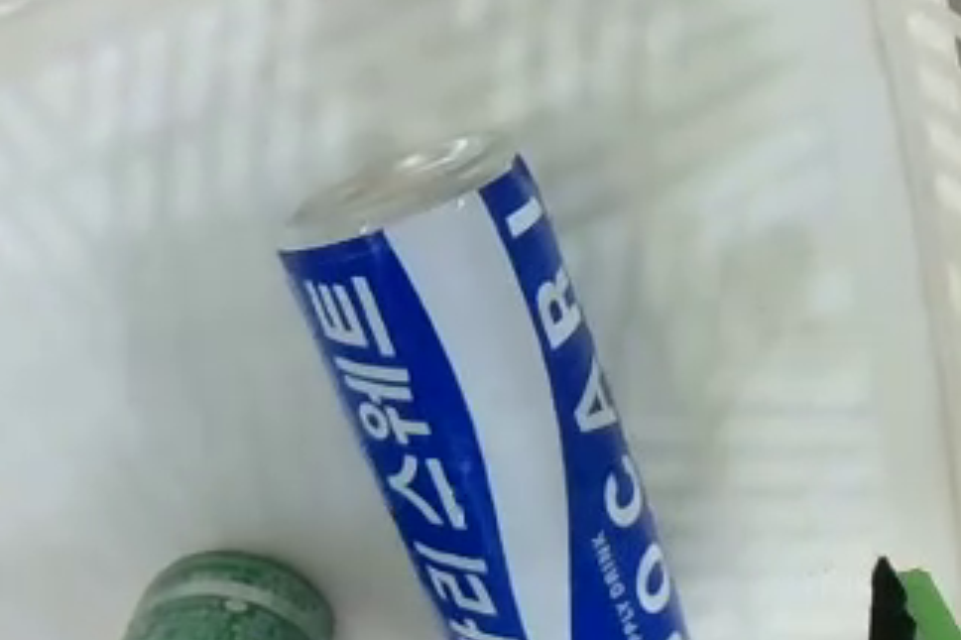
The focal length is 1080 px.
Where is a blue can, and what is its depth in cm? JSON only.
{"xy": [432, 287], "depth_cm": 18.5}
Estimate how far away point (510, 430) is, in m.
0.195
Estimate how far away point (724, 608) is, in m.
0.267
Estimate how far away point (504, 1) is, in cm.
21.9
